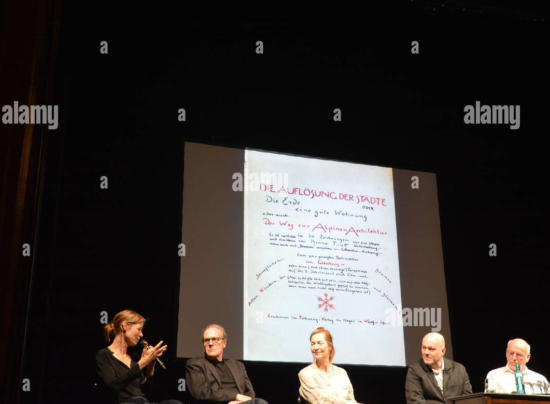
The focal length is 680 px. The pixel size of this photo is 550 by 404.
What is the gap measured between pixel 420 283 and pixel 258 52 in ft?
6.61

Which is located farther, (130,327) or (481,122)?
(481,122)

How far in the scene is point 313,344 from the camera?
13.0 ft

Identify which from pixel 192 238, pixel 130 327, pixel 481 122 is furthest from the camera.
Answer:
pixel 481 122

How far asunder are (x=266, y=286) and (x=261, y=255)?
208 mm

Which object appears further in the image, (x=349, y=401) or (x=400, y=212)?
(x=400, y=212)

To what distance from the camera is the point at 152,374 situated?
3.55 m

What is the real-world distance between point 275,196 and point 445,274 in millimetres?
1396

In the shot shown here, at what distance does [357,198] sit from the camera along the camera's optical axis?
479 cm

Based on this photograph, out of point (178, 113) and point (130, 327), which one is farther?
point (178, 113)

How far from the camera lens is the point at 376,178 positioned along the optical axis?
4921 millimetres

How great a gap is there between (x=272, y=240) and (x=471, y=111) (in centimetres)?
206

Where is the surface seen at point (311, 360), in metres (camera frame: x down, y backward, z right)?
(1.00, -4.27, 0.23)

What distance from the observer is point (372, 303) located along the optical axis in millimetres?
4577

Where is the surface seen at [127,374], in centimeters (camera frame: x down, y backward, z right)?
(85, -334, -73)

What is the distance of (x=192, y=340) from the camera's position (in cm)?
404

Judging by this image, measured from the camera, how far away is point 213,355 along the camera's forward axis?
12.4 feet

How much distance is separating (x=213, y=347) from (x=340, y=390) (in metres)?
0.77

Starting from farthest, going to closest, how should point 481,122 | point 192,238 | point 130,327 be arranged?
point 481,122 > point 192,238 > point 130,327

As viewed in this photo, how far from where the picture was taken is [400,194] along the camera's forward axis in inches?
195

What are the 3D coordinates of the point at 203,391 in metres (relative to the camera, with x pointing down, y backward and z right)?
(1.01, -3.59, -0.38)

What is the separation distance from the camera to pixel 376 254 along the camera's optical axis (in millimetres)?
4701

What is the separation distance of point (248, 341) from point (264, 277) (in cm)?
43
